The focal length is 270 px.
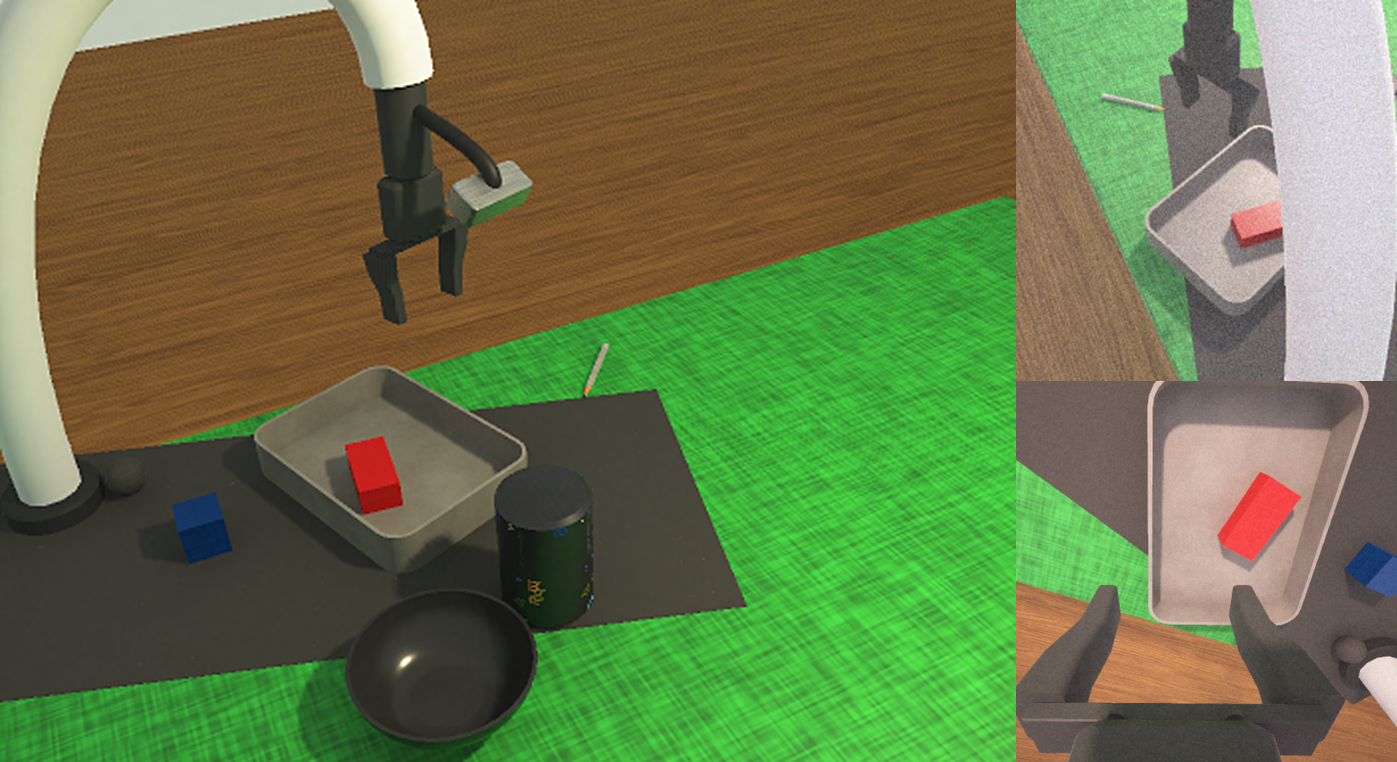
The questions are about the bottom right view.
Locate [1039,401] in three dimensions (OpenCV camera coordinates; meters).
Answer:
(-0.142, -0.144, 0.212)

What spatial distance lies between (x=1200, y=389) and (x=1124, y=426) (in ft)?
0.234

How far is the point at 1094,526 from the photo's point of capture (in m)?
0.269

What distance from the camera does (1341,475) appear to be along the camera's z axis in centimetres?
24.4

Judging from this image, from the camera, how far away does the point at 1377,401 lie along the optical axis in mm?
259

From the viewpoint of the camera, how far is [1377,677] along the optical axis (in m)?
0.378

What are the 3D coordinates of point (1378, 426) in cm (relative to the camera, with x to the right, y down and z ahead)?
(15.3, -13.1, 27.0)

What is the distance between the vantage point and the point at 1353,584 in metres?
0.353

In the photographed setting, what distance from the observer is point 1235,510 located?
0.912ft

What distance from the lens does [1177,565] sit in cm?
30.1

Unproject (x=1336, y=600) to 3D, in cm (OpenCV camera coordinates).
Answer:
(15.9, 3.7, 36.2)

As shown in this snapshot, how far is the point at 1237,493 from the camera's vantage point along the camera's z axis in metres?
0.274

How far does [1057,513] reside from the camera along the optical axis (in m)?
0.257
